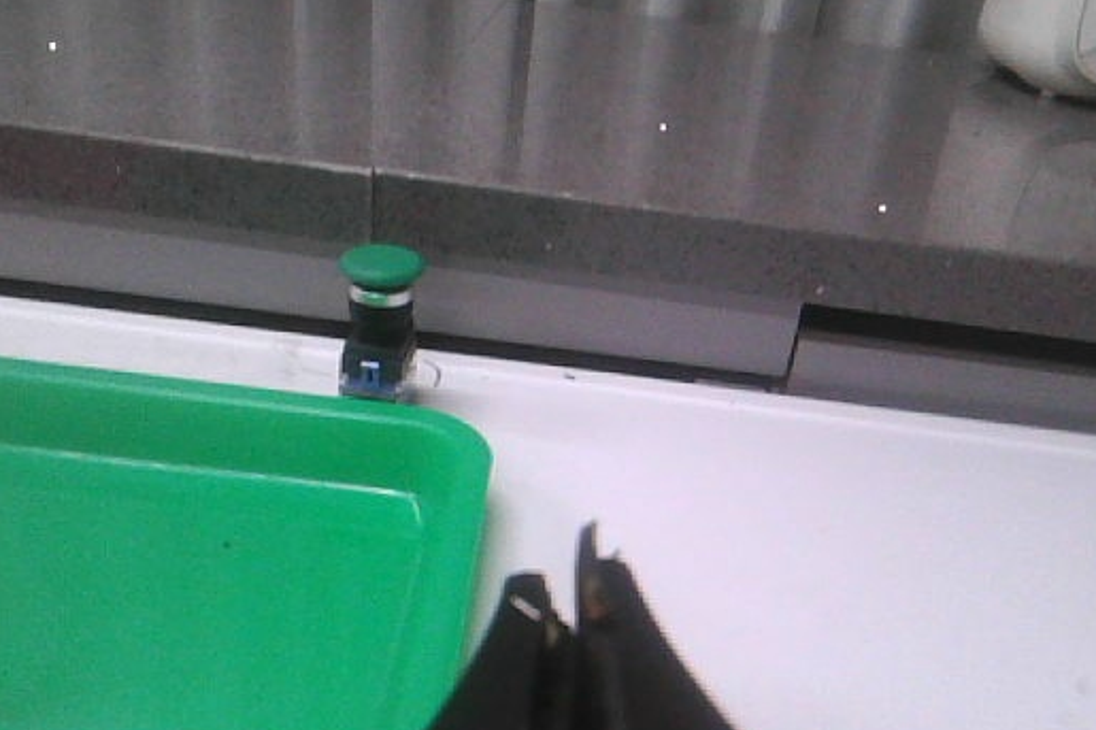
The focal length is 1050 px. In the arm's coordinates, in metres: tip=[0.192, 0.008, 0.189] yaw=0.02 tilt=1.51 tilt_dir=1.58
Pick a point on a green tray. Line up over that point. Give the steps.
Green tray: at (175, 643)
Spot straight below the gripper: below the picture
Error right in the picture ≈ -0.116 m
Error up in the picture ≈ 0.185 m
Picture right, in the arm's axes = (cos(yaw), sin(yaw)) = (cos(0.02), sin(0.02)) = (1.000, 0.020)
Picture up, in the arm's axes = (-sin(yaw), cos(yaw)) = (-0.020, 1.000)
Move = error right * picture right + error up * picture up = -0.116 * (1.000, 0.020) + 0.185 * (-0.020, 1.000) = (-0.120, 0.183) m
New position = tip + move = (0.192, 0.008) + (-0.120, 0.183) = (0.072, 0.191) m
Length of the move = sqrt((-0.120)^2 + 0.183^2) = 0.219 m
Lined up before moving (within 0.02 m)? 0.219 >= 0.02, so no
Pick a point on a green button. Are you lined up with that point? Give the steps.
Green button: at (382, 316)
Spot straight below the gripper: below the picture
Error right in the picture ≈ -0.072 m
Error up in the picture ≈ 0.342 m
Picture right, in the arm's axes = (cos(yaw), sin(yaw)) = (cos(0.02), sin(0.02)) = (1.000, 0.020)
Picture up, in the arm's axes = (-sin(yaw), cos(yaw)) = (-0.020, 1.000)
Move = error right * picture right + error up * picture up = -0.072 * (1.000, 0.020) + 0.342 * (-0.020, 1.000) = (-0.079, 0.341) m
New position = tip + move = (0.192, 0.008) + (-0.079, 0.341) = (0.113, 0.349) m
Length of the move = sqrt((-0.079)^2 + 0.341^2) = 0.350 m
Lined up (within 0.02 m)? 0.350 >= 0.02, so no
